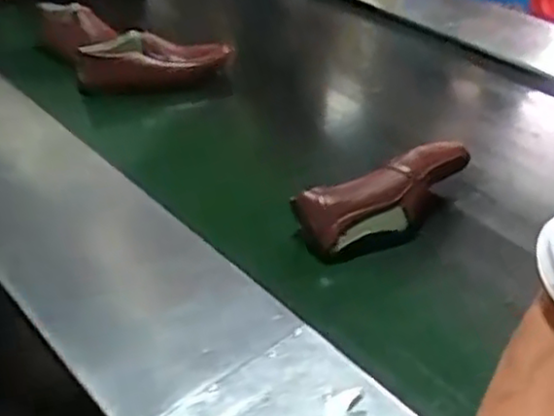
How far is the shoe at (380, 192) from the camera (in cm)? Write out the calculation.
Opposite edges: (300, 229), (469, 163)
Physical span parallel to the image plane ≈ 25.9 cm
Span in the image = √((469 - 300)² + (229 - 163)²) = 181 px
Focal length ≈ 710 px
Distance = focal length · physical span / span in the image = 710 · 25.9 / 181 = 101.6 cm
